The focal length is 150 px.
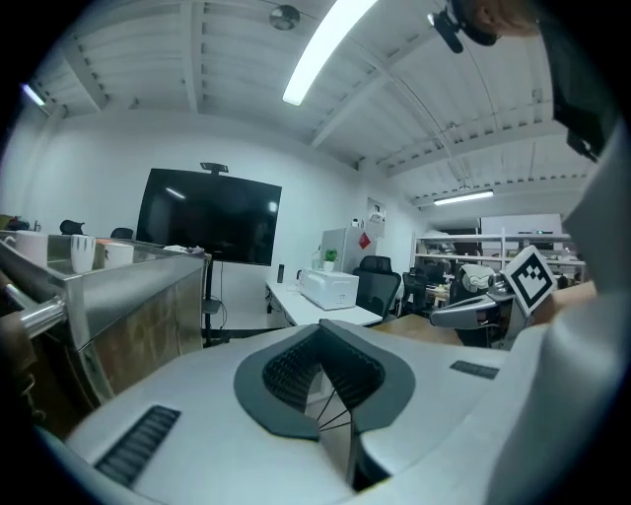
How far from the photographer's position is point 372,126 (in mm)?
1646

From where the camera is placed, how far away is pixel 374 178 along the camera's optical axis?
2.398 meters

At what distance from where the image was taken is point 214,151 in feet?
4.525

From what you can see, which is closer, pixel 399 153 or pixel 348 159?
pixel 399 153

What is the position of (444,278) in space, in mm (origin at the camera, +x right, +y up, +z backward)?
(2634, -619, -2533)

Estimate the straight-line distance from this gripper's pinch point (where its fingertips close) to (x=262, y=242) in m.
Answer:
1.203

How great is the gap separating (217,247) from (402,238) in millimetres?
3600

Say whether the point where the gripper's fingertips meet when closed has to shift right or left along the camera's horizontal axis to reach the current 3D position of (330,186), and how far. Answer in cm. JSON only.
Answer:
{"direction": "right", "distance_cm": 19.0}

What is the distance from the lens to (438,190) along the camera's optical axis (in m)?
2.895

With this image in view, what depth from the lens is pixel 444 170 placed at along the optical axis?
2110 mm

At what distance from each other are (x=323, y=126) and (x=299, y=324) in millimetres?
2200

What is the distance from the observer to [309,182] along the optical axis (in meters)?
2.026

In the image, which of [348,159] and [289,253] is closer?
[289,253]

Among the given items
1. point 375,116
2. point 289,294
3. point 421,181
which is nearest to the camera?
point 289,294

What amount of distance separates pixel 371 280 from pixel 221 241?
56.83 inches

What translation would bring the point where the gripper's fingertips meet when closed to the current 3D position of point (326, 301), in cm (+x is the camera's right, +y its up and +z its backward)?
(5.4, -31.6, -90.5)

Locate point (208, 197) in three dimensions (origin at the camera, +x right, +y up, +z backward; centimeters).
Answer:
(-89.1, 41.9, -101.6)

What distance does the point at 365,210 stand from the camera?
227.0cm

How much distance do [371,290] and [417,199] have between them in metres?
3.524

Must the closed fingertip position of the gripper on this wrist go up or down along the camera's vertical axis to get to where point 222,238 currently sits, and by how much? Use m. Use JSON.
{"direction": "up", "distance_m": 0.141}

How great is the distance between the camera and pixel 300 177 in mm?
1956

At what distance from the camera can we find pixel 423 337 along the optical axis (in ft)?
2.273

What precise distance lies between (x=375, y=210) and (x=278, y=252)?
171.5cm

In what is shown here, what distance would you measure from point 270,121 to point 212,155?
3.124 ft

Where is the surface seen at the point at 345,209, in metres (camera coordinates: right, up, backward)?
(0.446, 0.643, -2.346)

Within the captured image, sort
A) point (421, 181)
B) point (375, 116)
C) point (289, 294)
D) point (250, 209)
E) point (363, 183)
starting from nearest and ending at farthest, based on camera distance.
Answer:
1. point (250, 209)
2. point (289, 294)
3. point (375, 116)
4. point (363, 183)
5. point (421, 181)

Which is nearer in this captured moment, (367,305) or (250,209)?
(250,209)
